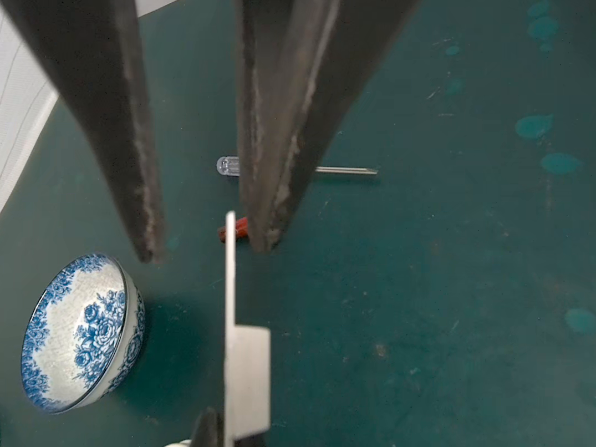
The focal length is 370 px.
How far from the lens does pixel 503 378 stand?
0.684 ft

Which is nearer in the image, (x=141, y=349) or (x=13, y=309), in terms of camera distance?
(x=141, y=349)

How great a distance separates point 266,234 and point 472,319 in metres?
0.178

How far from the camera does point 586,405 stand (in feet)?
0.641

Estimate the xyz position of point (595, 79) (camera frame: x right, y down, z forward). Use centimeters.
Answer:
(17.2, -8.0, 25.7)

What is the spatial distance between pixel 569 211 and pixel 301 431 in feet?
0.617

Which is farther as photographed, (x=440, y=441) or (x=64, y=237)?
(x=64, y=237)

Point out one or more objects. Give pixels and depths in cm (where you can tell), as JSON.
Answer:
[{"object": "screwdriver", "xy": [341, 171]}, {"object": "white cover", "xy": [246, 372], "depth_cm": 8.1}]

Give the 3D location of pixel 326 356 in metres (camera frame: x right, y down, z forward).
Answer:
(0.016, 0.078, 0.241)

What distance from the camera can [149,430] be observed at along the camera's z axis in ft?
0.852

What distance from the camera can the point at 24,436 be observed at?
0.298 meters

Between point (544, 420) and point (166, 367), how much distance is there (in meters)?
0.229

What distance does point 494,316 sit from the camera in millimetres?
221

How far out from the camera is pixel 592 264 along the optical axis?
218 millimetres

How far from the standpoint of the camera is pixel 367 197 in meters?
0.278

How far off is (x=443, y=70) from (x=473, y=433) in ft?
0.741

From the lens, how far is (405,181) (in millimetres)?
273

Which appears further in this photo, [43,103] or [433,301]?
[43,103]
